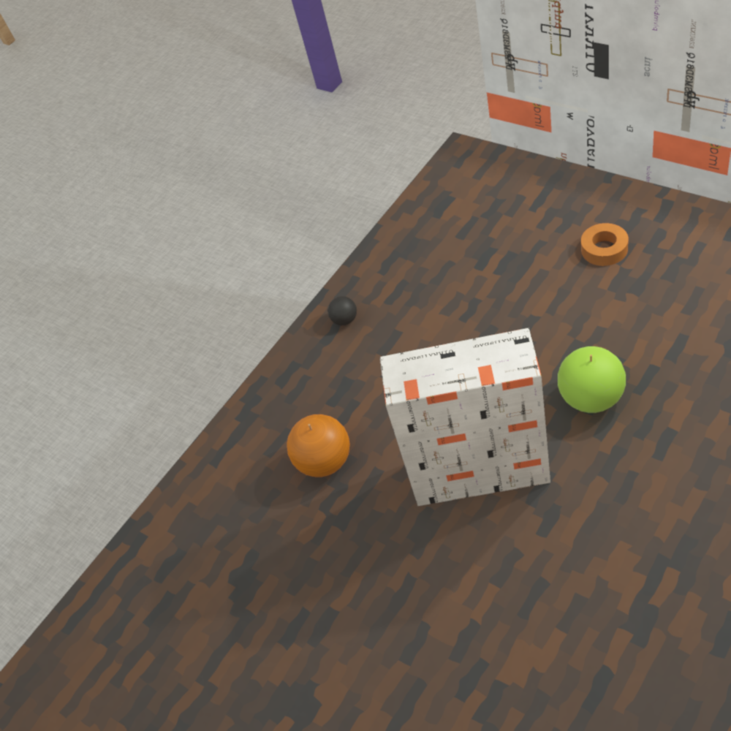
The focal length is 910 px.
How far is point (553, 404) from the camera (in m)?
1.109
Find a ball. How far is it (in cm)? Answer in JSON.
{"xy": [342, 311], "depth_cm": 122.6}
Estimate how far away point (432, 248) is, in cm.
131.3
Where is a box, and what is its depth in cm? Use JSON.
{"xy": [468, 416], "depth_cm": 92.9}
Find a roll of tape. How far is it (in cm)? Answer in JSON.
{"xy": [604, 253], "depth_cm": 121.5}
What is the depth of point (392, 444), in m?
1.120
